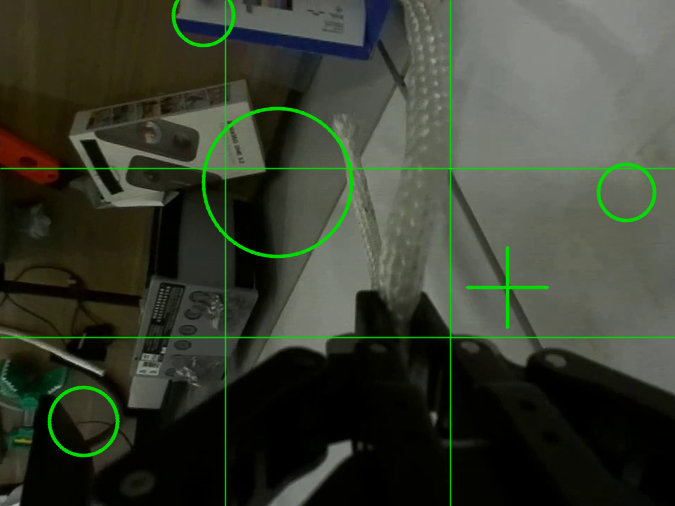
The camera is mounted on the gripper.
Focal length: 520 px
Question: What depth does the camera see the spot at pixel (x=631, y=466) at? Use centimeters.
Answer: Roughly 11.0 cm.

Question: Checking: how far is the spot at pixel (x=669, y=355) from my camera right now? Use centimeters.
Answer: 21.1 cm.

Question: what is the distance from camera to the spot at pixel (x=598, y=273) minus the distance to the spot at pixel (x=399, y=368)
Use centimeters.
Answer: 12.4 cm behind.

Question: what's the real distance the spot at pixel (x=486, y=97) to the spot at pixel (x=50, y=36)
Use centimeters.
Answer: roughly 53.1 cm

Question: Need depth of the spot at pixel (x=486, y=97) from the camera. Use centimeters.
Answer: It's roughly 33.9 cm from the lens.

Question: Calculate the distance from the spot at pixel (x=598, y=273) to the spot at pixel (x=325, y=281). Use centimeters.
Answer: ~32.8 cm

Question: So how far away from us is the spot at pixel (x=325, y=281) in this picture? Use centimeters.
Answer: Approximately 54.5 cm.

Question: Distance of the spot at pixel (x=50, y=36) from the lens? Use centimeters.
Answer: Its depth is about 59.5 cm.

